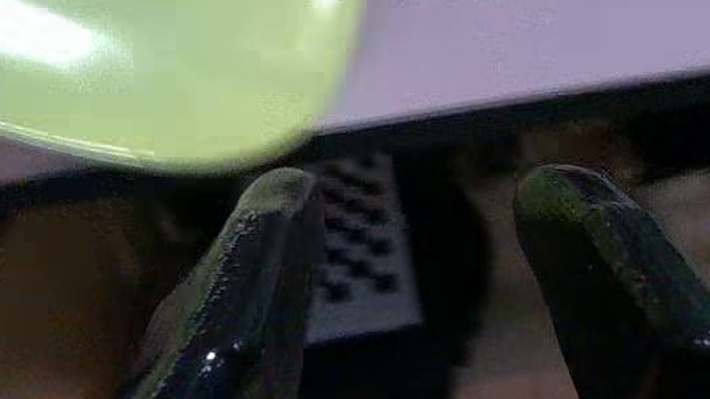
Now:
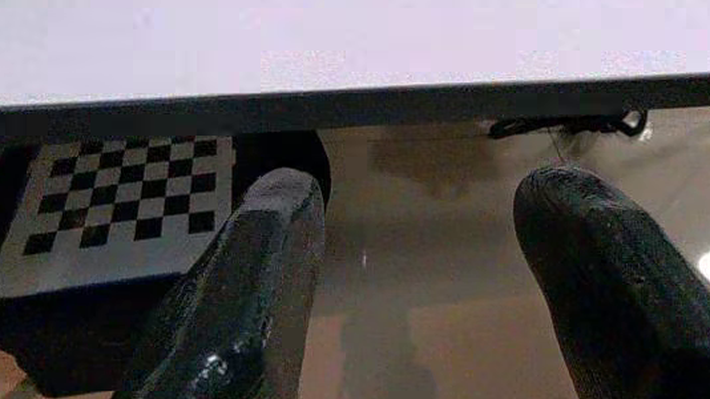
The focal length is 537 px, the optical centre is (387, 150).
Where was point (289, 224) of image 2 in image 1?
on the gripper
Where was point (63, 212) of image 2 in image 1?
hidden
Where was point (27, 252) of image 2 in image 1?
hidden
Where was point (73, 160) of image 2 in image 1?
hidden
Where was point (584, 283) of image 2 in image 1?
on the gripper
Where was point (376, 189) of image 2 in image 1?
hidden
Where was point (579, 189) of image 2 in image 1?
on the gripper
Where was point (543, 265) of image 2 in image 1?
on the gripper
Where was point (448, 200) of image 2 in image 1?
hidden
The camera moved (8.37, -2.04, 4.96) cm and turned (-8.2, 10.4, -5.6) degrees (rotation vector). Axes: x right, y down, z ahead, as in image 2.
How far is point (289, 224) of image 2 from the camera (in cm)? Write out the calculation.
Match in image 1: it moves with the camera, so can't triangulate
Estimated depth ≈ 7.6 cm
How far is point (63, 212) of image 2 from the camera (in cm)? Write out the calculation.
Match in image 1: hidden, so can't triangulate
Estimated depth ≈ 65.1 cm
